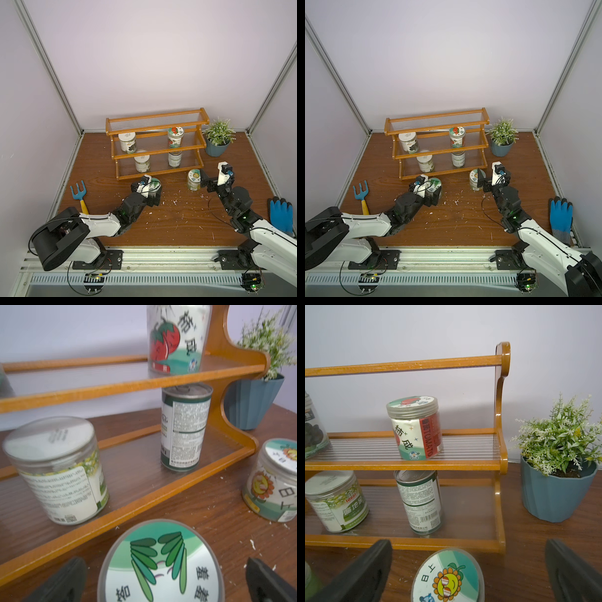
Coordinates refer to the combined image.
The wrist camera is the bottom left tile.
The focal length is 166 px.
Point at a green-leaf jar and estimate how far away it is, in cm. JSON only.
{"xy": [157, 562], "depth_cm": 11.7}
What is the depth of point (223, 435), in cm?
39.4
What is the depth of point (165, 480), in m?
0.285
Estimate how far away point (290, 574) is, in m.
0.198
